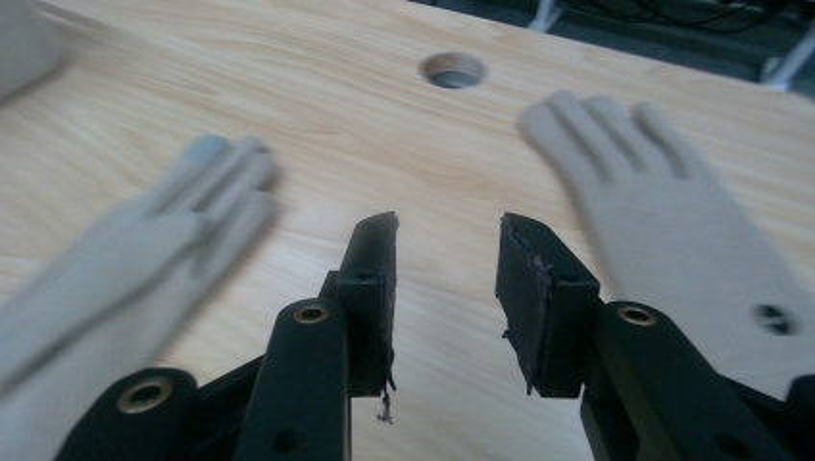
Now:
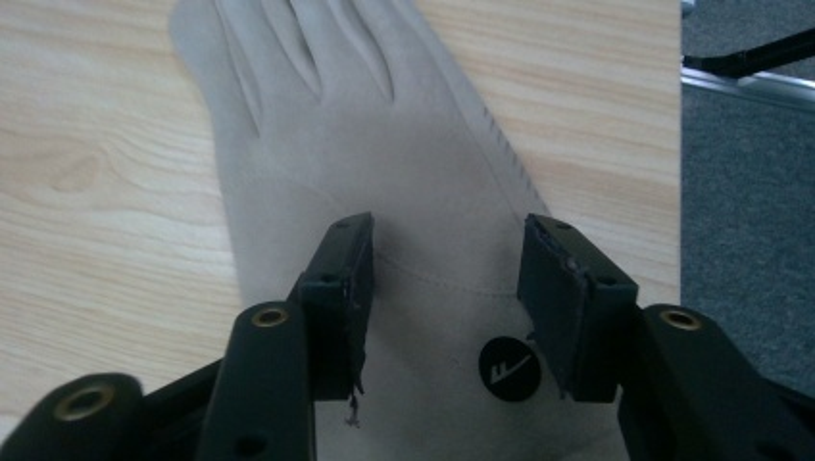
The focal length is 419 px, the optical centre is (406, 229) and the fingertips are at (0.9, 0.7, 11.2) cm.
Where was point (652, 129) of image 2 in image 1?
out of view
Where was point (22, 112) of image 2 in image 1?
[438, 153]
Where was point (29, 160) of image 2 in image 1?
[450, 178]
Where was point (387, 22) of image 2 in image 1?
[674, 139]
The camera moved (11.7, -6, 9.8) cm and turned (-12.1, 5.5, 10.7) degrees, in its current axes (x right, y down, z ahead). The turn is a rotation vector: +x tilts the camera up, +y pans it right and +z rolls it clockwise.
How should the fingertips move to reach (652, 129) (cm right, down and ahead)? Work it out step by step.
In image 1: out of view, so can't triangulate
Depth by eye ≈ 13.9 cm
Right of the camera = (x - centre x) × depth / focal length = (652 - 406) × 13.9 / 419 = 8.2 cm
Down from the camera = (y - centre y) × depth / focal length = (129 - 229) × 13.9 / 419 = -3.3 cm
Offset = (right, down, depth) - fingertips = (8.2, -3.3, 13.9) - (0.9, 0.7, 11.2) = (7.3, -4.0, 2.7) cm
Between the fingers? no
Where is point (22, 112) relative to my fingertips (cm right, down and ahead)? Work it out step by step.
In image 1: (438, 153)
Lens distortion: small
With the camera's turn undone = (438, 153) rotated by (12.1, -5.5, -10.7) degrees = (374, 56)
Parallax in x = 374 - 22 = 352 px
Pixels from centre = 374 - 406 = -32 px
Depth = (focal length × move right - pixels from centre × move ahead) / parallax = (419 × 11.7 - (-32) × 9.8) / 352 = (4902.3 - (-313.6)) / 352 = 5215.9 / 352 = 14.8 cm
Right of the camera ≈ -13.7 cm
Down from the camera ≈ -4.2 cm
Offset = (right, down, depth) - fingertips = (-13.7, -4.2, 14.8) - (0.9, 0.7, 11.2) = (-14.6, -4.9, 3.6) cm
Between the fingers? no
